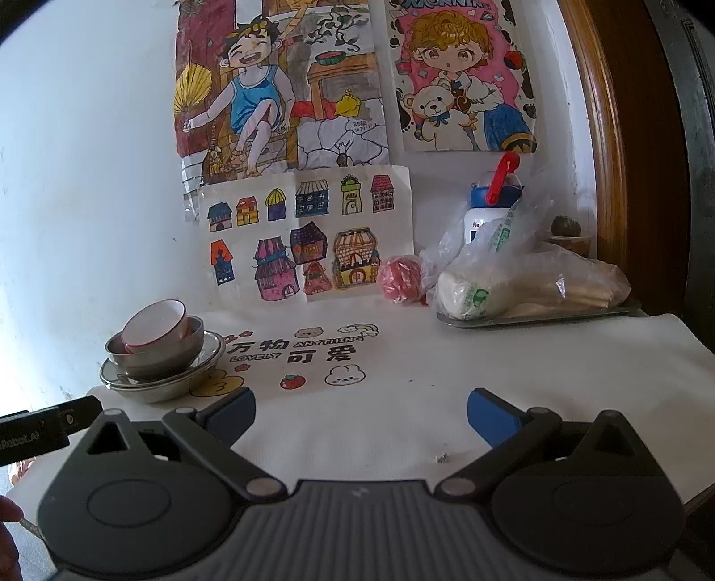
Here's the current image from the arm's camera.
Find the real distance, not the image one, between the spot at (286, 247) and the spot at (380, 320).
213 mm
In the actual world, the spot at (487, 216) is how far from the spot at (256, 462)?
426 mm
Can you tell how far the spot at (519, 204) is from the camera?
366 mm
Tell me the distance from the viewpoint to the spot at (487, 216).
445 mm
